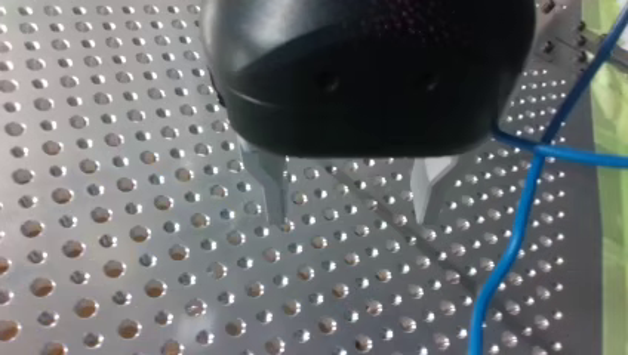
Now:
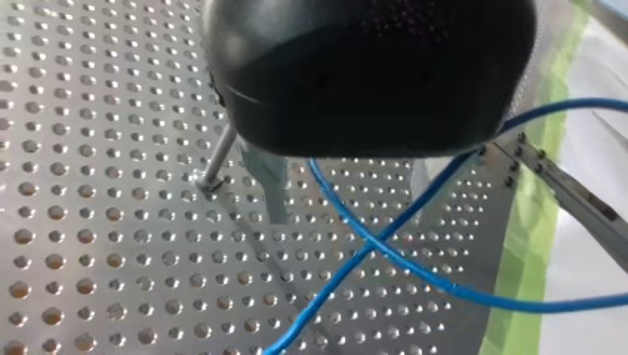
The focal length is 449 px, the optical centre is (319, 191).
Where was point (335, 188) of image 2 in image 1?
hidden
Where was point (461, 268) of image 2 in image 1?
[562, 174]
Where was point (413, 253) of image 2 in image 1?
[513, 169]
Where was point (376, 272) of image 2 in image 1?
[483, 196]
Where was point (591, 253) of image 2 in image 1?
out of view
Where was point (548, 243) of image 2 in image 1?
out of view
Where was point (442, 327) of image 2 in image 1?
[562, 238]
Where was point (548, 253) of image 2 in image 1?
out of view
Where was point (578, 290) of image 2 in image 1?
out of view
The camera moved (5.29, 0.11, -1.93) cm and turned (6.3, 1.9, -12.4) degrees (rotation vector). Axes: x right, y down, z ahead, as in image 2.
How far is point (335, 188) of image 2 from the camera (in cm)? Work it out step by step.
Match in image 1: hidden, so can't triangulate
Estimated depth ≈ 34.8 cm
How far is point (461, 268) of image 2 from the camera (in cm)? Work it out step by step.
Match in image 1: (562, 174)
Lens distortion: small
With the camera's turn undone = (562, 174) rotated by (-6.3, -1.9, 12.4) degrees = (538, 274)
Shift in x = 538 − 461 = 77 px
Pixels from centre = 538 − 319 = 219 px
Depth = (focal length × move right − pixels from centre × move ahead) / shift = (449 × 5.29 − 219 × (-1.93)) / 77 = (2375.21 − (-422.67)) / 77 = 2797.88 / 77 = 36.3 cm
